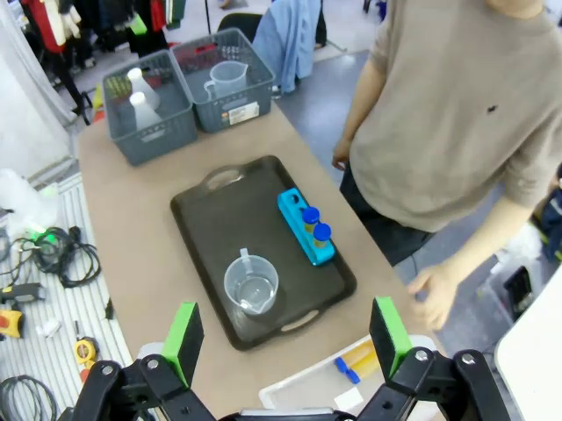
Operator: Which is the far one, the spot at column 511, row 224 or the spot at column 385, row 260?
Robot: the spot at column 385, row 260
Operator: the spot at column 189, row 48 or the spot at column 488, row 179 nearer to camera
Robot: the spot at column 488, row 179
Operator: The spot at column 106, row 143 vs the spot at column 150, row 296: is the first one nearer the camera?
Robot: no
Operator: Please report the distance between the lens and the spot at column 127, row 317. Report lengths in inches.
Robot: 24.5 in
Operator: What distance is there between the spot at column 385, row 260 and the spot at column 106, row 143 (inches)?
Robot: 32.6 in
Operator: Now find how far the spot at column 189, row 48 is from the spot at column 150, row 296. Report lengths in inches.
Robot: 28.8 in
